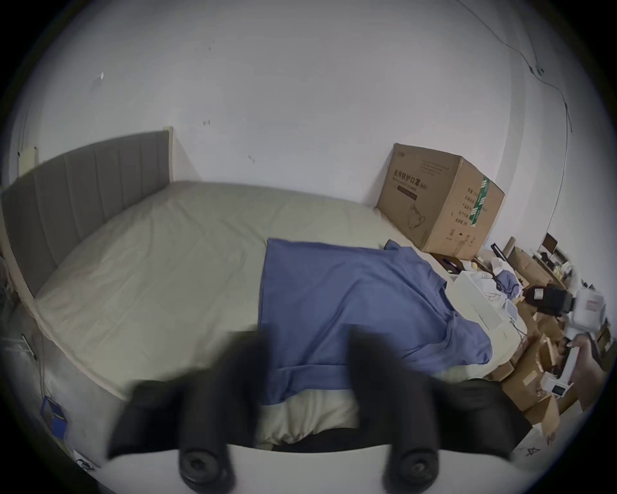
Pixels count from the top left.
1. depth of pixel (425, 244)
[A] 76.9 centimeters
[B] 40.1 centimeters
A
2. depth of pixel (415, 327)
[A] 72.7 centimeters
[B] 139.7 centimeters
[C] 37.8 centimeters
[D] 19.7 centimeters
C
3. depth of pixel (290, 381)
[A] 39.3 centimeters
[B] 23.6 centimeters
B
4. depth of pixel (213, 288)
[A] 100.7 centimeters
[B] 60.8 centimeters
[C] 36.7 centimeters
C
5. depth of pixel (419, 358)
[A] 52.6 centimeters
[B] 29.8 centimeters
B
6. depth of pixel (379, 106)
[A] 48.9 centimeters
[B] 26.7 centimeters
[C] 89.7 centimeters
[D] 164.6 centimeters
C
